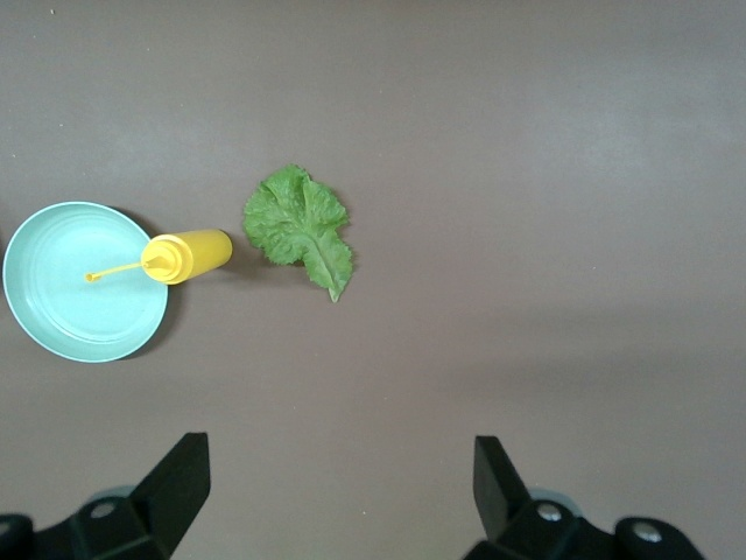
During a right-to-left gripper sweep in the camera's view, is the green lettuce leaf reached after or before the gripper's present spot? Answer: after
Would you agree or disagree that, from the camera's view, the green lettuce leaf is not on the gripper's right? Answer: agree
